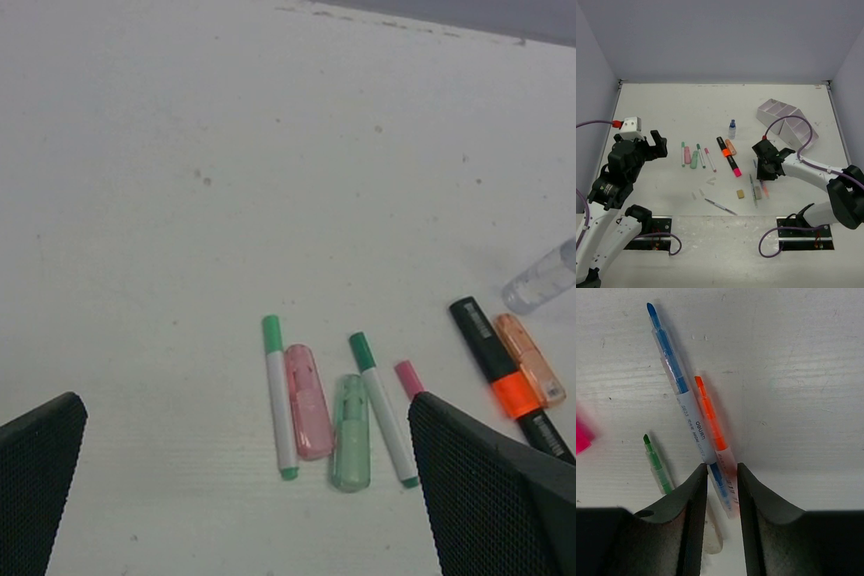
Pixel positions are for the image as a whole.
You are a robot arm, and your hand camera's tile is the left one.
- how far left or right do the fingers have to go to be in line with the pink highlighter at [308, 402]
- The lateral shift required before the jaws line up with the pink highlighter at [308, 402] is 3.7 cm to the right.
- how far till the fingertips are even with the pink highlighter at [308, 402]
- The gripper's remaining advance to be level with the pink highlighter at [308, 402] is 15.0 cm.
